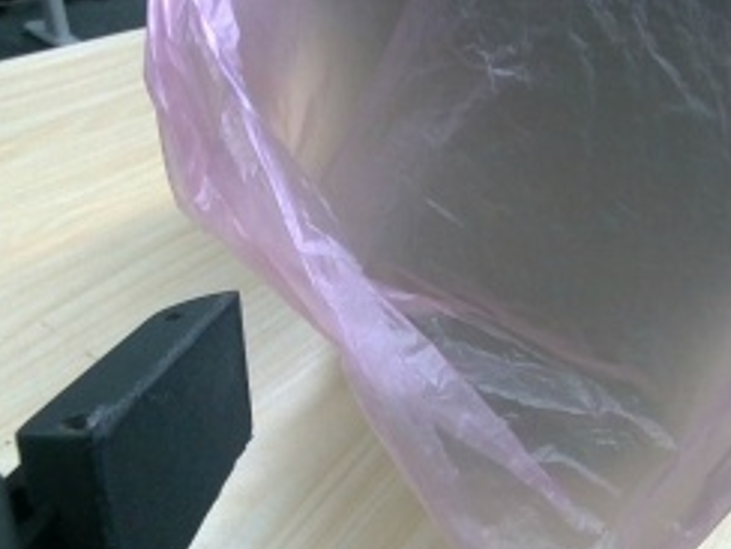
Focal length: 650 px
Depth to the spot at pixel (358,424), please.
25.5 cm
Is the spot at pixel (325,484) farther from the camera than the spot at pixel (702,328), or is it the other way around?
The spot at pixel (325,484)
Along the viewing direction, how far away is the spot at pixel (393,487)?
23.7 cm
